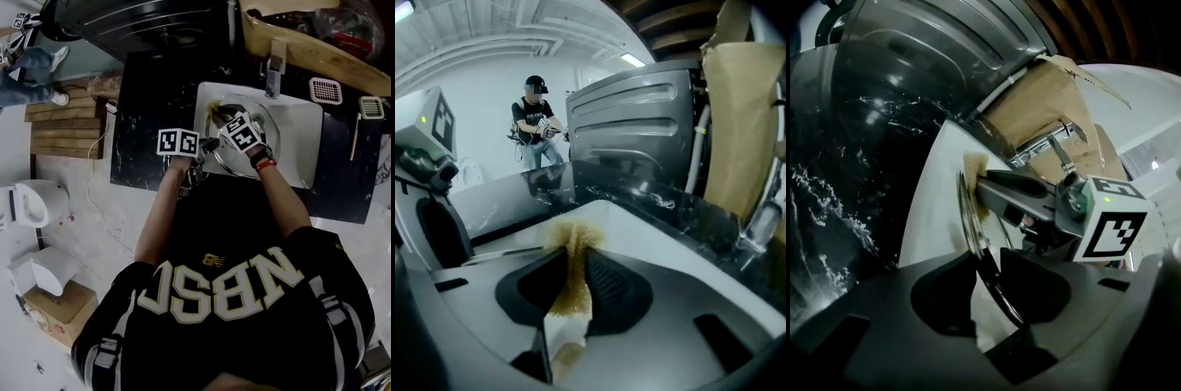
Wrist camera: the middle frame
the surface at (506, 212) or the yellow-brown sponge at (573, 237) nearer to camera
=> The yellow-brown sponge at (573, 237).
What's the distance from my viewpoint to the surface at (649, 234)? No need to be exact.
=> 15 cm.
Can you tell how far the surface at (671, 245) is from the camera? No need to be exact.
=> 13 cm.
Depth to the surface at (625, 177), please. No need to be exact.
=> 25 cm.
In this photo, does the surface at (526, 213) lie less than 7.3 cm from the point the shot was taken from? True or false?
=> False.
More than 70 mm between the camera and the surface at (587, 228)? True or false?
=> True.
